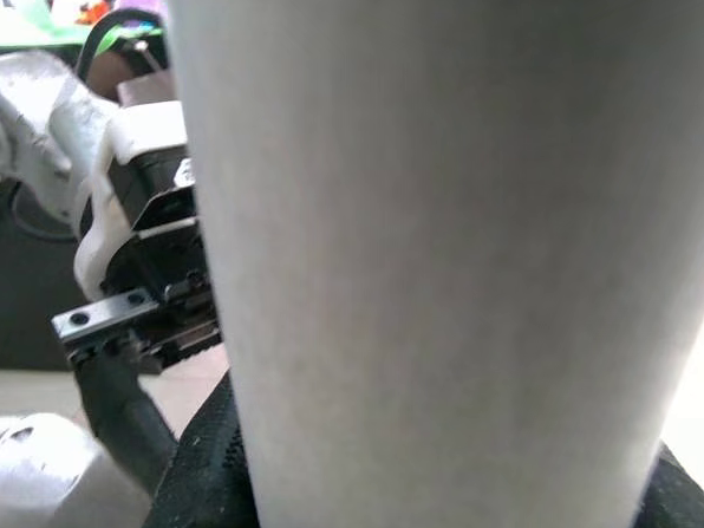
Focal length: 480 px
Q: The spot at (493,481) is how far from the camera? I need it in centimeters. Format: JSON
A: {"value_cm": 5.5}
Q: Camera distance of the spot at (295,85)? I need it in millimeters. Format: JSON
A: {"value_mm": 41}
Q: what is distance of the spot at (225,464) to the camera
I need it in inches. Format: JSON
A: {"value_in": 2.5}
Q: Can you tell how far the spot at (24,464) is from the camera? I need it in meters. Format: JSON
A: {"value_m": 0.253}
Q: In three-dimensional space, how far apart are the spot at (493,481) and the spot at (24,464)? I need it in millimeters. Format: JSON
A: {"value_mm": 285}
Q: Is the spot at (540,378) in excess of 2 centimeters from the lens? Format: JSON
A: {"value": true}
